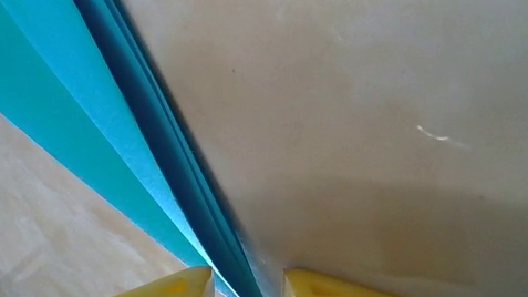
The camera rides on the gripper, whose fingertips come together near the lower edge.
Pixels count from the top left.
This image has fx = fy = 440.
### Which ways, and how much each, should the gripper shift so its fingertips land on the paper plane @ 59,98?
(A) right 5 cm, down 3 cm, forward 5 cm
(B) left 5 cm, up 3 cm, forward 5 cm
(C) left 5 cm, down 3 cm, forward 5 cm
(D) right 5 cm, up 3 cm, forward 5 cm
B

